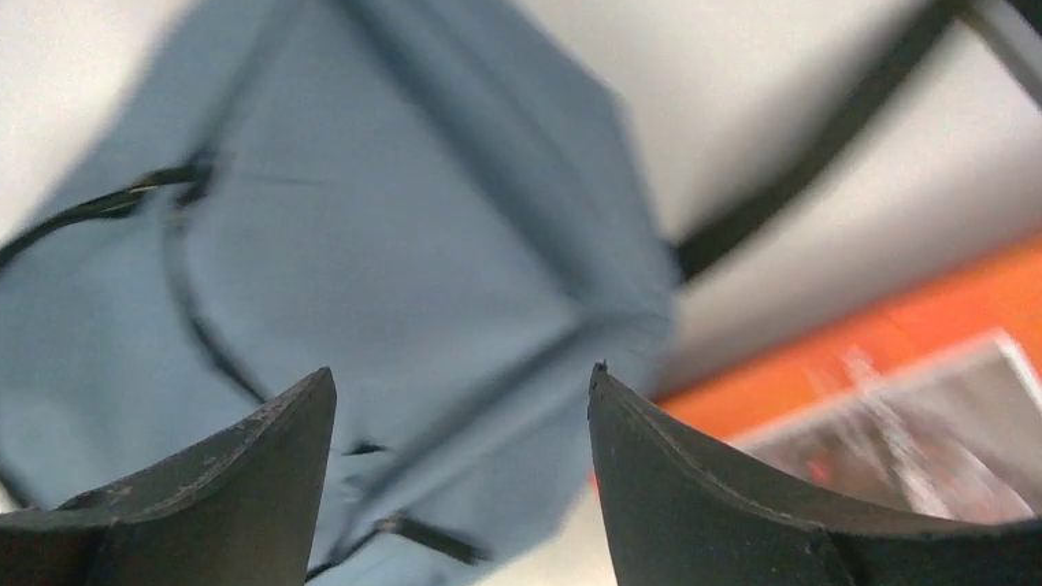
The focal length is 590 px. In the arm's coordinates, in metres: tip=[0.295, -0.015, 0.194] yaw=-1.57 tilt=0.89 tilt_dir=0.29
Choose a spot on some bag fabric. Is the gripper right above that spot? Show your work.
Bag fabric: pixel (423, 249)
Spot straight below the gripper: (554, 340)
Error right in the image: about -0.061 m
Error up in the image: about 0.041 m
Image right, in the arm's axes = (cos(yaw), sin(yaw)) = (cos(-1.57), sin(-1.57)) = (0.001, -1.000)
Image up, in the arm's axes = (-sin(yaw), cos(yaw)) = (1.000, 0.001)
Move = error right * image right + error up * image up = -0.061 * (0.001, -1.000) + 0.041 * (1.000, 0.001) = (0.041, 0.061) m
Goal = tip + move = (0.295, -0.015) + (0.041, 0.061) = (0.336, 0.046) m
Length of the move = sqrt(0.041^2 + 0.061^2) = 0.073 m
Lined up (within 0.02 m)? 0.073 >= 0.02, so no
